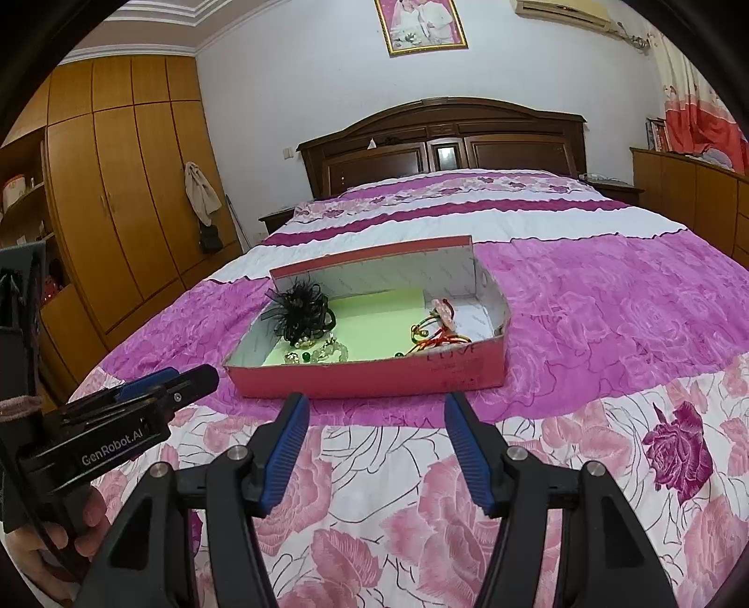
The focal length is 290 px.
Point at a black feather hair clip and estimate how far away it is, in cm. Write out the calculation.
Pixel: (303, 313)
Opposite edges: (276, 321), (327, 299)
Size in pixels = √((327 - 276)² + (321 - 299)²) = 56 px
Actual size ≈ 7.2 cm
Distance from the camera = focal length · actual size / size in pixels = 290 · 7.2 / 56 = 37.3 cm
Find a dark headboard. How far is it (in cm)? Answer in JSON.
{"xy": [438, 133], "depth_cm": 154.6}
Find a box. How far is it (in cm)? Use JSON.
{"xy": [443, 267], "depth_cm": 33.5}
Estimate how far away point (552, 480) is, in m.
0.063
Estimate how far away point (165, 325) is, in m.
0.512
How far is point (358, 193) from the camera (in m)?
1.442
